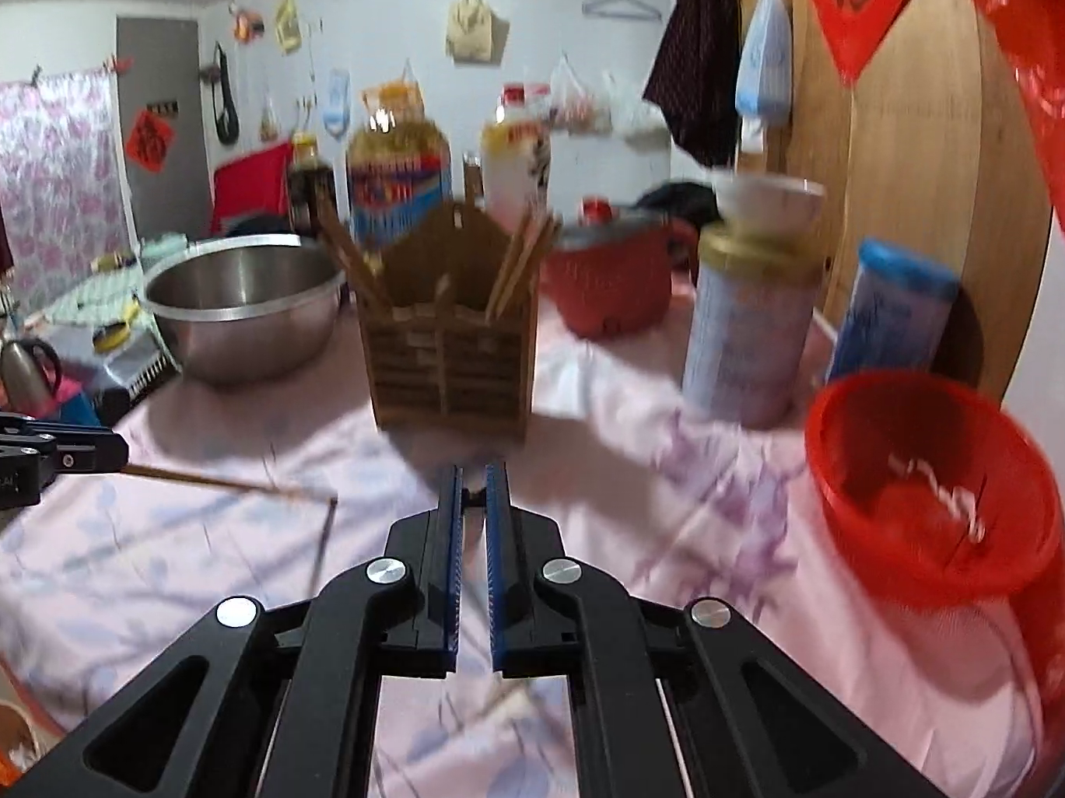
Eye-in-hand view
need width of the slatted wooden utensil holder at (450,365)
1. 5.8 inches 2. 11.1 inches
1
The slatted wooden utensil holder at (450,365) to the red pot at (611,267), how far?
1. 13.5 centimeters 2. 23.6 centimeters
2
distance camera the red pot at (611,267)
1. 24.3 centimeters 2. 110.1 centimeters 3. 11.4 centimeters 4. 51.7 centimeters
4
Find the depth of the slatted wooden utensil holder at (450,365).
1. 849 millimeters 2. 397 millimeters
2
